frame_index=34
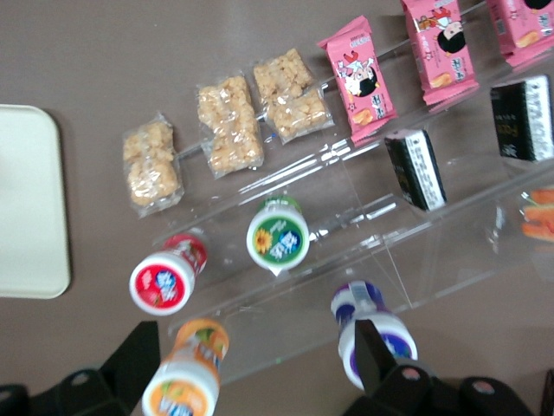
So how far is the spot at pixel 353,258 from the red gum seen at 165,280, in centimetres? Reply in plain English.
26.7 centimetres or so.
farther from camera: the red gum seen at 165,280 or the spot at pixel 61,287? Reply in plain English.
That would be the spot at pixel 61,287.
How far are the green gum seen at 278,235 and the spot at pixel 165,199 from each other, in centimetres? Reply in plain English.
About 17.9 centimetres apart.
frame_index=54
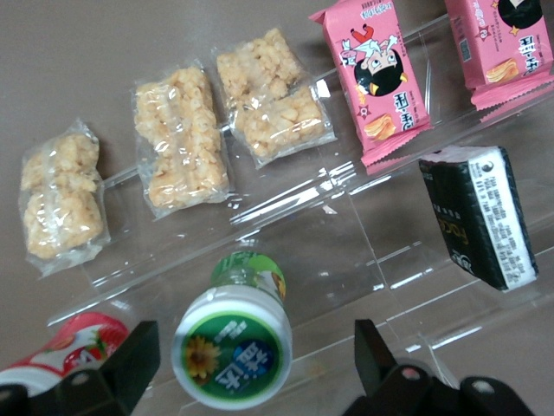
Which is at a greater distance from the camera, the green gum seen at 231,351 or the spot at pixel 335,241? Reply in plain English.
My answer is the spot at pixel 335,241.
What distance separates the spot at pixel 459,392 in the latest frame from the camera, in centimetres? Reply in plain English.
It's 9.4 centimetres away.
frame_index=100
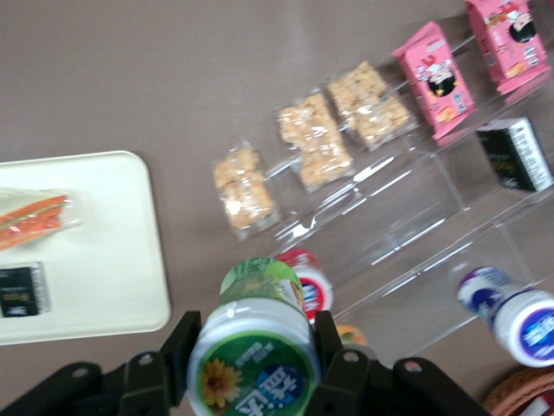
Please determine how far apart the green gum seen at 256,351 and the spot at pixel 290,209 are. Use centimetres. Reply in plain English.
I'd say 35.0 centimetres.
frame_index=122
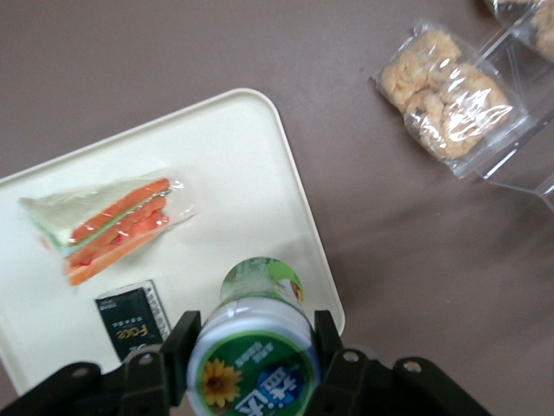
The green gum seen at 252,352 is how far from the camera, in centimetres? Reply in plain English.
Depth: 12.6 centimetres.
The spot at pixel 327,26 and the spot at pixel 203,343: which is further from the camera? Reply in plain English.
The spot at pixel 327,26 is farther.
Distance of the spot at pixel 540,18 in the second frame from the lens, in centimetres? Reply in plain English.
I'd estimate 22.6 centimetres.
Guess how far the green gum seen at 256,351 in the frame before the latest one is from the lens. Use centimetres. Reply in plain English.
12.6 centimetres.
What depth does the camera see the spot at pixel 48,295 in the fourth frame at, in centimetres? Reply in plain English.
I'd say 36.4 centimetres.
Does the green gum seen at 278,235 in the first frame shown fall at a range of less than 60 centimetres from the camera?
yep
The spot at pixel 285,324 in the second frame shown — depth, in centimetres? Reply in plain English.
15.5 centimetres, roughly.
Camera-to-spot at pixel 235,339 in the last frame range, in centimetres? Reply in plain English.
12.6 centimetres or so.
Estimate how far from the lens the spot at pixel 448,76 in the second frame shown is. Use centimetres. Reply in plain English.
29.0 centimetres from the camera.
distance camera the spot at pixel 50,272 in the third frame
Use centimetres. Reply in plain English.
The spot at pixel 50,272 in the third frame sits about 48.6 centimetres away.
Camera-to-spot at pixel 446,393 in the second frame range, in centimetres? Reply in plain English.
The spot at pixel 446,393 in the second frame sits about 9.4 centimetres away.
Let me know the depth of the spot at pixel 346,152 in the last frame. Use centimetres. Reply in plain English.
Somewhere near 31.3 centimetres.
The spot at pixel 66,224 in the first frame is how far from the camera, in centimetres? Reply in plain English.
That's 46.3 centimetres.
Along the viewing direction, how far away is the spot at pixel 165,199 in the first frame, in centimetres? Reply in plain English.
That's 39.9 centimetres.
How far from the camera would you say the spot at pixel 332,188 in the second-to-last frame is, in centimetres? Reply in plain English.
About 46.6 centimetres from the camera.
